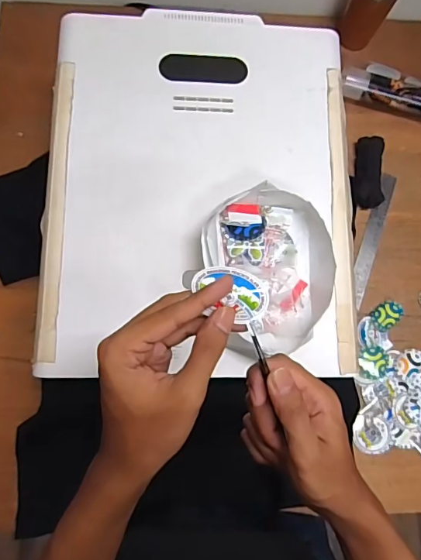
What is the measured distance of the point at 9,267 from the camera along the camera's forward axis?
2.327 ft

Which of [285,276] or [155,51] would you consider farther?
[155,51]

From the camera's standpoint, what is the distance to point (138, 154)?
603 millimetres

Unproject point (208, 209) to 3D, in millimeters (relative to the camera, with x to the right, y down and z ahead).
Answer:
(-3, -93, 583)

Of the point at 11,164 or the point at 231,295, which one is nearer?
the point at 231,295

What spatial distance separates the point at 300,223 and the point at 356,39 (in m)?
0.471

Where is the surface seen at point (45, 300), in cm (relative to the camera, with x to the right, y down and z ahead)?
(-20.3, 2.6, 55.1)

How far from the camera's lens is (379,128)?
0.823 metres

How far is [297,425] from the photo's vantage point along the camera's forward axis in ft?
1.026

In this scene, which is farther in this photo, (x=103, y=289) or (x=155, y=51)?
(x=155, y=51)

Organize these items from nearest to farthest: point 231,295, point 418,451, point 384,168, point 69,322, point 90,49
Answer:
1. point 231,295
2. point 69,322
3. point 90,49
4. point 418,451
5. point 384,168

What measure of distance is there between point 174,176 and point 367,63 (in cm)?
49.8

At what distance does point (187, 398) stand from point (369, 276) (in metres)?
0.549

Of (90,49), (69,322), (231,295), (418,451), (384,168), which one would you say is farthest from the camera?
(384,168)

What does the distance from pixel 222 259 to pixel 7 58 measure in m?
0.564

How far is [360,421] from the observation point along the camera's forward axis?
2.302 feet

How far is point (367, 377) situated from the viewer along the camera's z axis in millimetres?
715

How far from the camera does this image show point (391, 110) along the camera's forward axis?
0.814m

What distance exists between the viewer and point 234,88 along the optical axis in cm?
62.3

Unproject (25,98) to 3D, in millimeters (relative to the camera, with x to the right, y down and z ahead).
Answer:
(-324, -318, 783)

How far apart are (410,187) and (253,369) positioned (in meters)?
0.610

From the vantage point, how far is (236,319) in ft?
1.034

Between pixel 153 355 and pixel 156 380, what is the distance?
0.029 m
